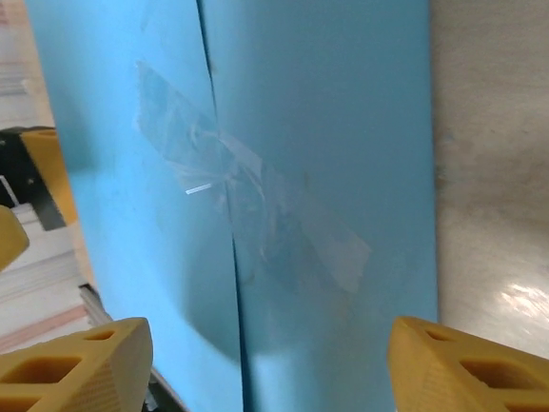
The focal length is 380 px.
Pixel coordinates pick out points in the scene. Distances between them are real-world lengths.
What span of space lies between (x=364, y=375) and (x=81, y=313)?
75.4 centimetres

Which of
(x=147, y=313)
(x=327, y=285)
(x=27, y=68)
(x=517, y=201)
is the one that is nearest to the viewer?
(x=327, y=285)

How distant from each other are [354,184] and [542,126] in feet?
0.17

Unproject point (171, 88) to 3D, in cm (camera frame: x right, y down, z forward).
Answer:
(-2.3, -2.6, 8.2)

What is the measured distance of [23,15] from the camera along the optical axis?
1.491 ft

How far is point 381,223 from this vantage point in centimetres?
9.7

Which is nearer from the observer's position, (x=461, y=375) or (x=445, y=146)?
(x=461, y=375)

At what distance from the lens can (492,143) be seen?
105mm

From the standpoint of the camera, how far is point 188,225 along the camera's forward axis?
3.64 inches

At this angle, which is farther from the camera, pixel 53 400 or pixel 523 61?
pixel 523 61

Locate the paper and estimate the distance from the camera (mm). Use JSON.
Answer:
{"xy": [328, 88], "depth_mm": 79}

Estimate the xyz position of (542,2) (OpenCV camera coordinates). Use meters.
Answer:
(0.063, -0.048, 0.088)

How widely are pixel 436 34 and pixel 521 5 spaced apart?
21 mm

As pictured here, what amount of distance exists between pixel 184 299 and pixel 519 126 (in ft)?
0.34

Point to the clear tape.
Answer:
(280, 221)

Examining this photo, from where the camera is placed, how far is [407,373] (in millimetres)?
85

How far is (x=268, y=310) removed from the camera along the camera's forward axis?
8.2 cm

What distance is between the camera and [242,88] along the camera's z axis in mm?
70

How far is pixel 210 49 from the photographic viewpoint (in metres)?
0.07
